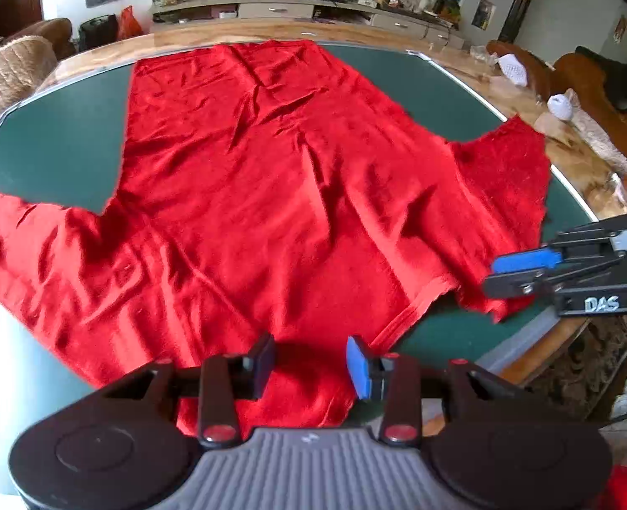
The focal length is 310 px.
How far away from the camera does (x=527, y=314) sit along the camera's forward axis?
0.21 metres

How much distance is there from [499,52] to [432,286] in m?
1.91

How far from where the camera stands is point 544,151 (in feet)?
1.33

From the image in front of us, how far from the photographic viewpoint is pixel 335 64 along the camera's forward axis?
1.373ft

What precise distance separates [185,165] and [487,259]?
263mm

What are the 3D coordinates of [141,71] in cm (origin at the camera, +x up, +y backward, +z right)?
(27.4, -34.6, -25.2)

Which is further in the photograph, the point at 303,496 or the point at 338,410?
the point at 338,410

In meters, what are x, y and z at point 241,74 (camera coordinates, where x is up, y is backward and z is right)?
(0.239, -0.351, -0.094)

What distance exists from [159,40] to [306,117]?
49.2 centimetres

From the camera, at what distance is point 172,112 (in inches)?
11.12

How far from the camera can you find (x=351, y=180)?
253 millimetres

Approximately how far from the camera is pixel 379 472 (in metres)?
0.05

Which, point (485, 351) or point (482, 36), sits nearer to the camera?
point (485, 351)

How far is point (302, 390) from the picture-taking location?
0.15m

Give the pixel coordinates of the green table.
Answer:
(58,145)

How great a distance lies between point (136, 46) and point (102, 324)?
0.64m

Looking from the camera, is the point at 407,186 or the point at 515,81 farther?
the point at 515,81

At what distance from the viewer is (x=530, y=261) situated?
0.19 m

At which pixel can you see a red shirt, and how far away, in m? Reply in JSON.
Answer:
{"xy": [266, 178], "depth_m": 0.239}
